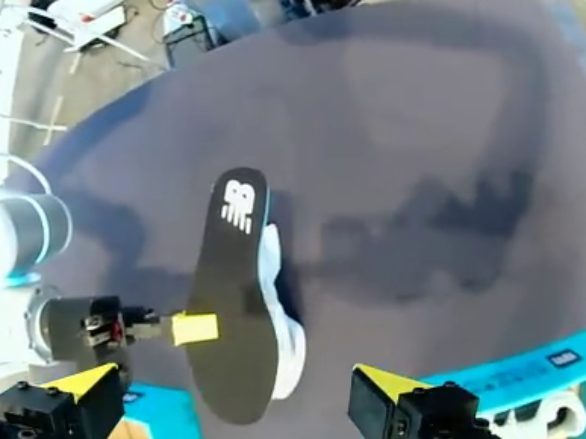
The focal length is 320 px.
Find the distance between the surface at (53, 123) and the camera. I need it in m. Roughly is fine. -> About 1.71 metres
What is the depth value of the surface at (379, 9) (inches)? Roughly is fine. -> About 19 inches
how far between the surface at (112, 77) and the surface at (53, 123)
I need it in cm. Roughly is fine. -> About 61 centimetres
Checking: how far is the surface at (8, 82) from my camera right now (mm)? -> About 1877 millimetres
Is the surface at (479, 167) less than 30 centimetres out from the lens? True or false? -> False
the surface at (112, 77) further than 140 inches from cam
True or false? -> False
